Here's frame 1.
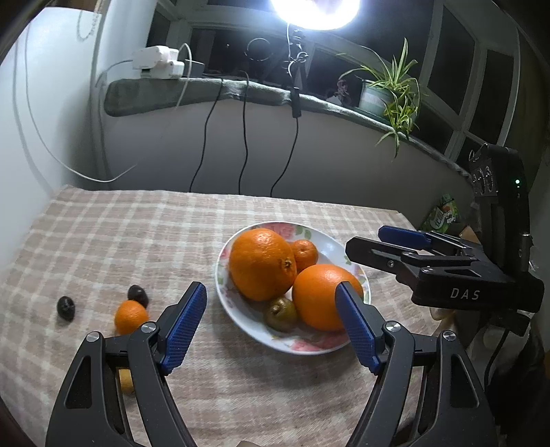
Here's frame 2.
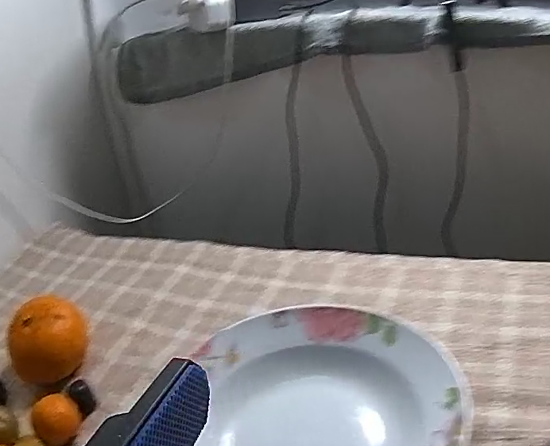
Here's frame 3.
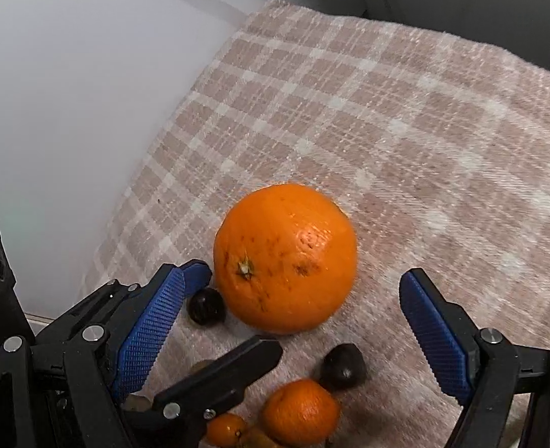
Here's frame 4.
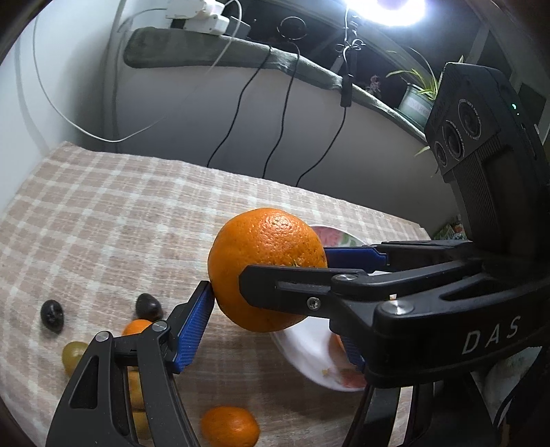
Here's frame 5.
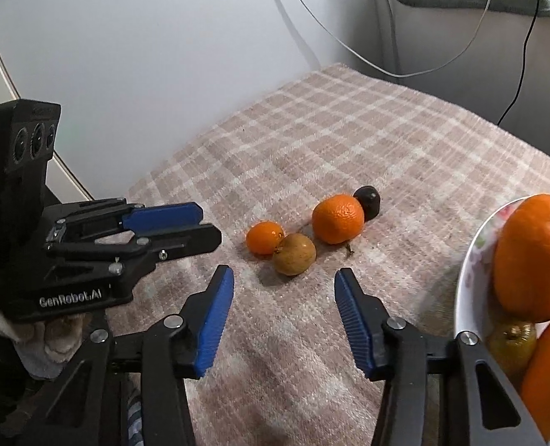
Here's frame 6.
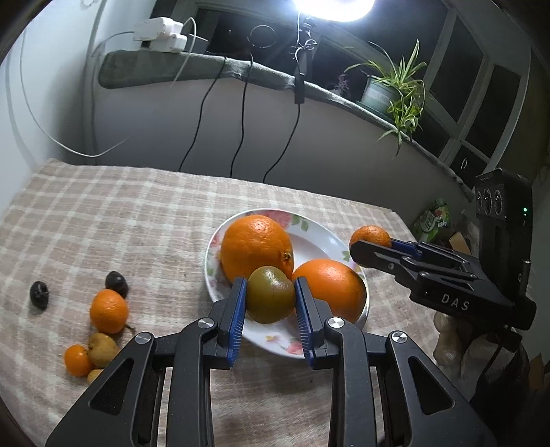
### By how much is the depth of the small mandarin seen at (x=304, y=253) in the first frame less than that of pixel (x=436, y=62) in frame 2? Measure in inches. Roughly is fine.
8 inches

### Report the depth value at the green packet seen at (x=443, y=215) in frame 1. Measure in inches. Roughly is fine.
25 inches

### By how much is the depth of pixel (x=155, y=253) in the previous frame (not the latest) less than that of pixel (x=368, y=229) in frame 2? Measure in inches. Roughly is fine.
17 inches

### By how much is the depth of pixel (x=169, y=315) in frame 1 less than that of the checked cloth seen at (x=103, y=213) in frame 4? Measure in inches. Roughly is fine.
4 inches

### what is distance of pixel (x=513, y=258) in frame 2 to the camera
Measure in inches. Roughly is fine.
20 inches

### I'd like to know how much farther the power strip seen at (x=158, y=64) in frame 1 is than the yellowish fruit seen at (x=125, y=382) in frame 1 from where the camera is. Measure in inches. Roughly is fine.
7 inches

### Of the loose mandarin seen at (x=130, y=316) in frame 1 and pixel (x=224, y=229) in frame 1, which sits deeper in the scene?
pixel (x=224, y=229) in frame 1

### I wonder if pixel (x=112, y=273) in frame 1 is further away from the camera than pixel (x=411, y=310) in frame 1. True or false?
false

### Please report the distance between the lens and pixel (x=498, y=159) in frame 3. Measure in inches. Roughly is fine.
5 inches

